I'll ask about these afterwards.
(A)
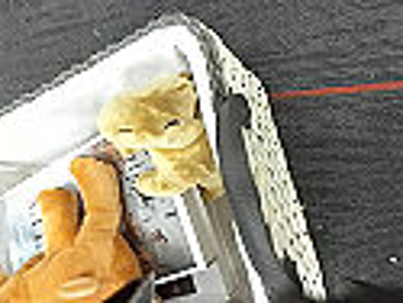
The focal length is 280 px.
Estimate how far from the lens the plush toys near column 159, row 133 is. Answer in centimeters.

19.6 cm

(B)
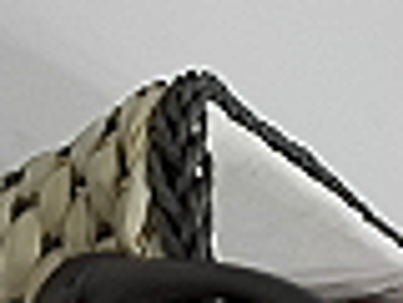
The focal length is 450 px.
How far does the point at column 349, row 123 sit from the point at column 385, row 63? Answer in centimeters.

9.2 cm

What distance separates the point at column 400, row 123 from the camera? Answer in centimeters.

64.3 cm

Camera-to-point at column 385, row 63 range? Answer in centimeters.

58.0 cm

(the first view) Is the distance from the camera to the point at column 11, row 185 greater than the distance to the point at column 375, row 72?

Yes

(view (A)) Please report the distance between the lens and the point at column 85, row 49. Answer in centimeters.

47.4 cm

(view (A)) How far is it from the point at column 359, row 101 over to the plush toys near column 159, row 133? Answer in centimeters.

23.7 cm

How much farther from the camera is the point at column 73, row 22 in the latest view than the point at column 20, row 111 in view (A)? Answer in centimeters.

15.6 cm

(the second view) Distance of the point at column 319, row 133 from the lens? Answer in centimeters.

59.9 cm

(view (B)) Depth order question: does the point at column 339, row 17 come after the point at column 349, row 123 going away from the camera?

No

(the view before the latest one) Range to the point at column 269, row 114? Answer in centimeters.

32.1 cm

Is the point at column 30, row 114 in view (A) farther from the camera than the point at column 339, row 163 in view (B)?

No

